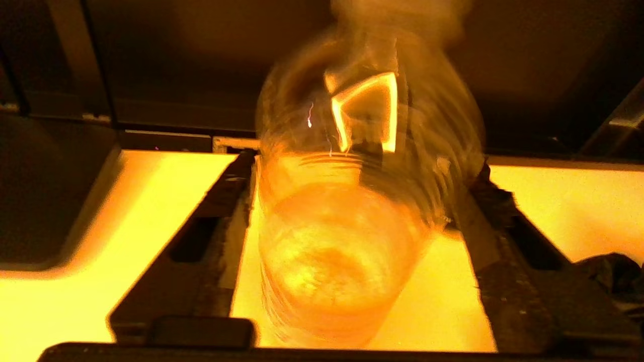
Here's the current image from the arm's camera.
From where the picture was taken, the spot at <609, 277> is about 24 centimetres away.
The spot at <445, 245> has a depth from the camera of 26 centimetres.
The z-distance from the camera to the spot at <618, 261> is 25 centimetres.
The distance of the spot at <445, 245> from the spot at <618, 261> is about 13 centimetres.
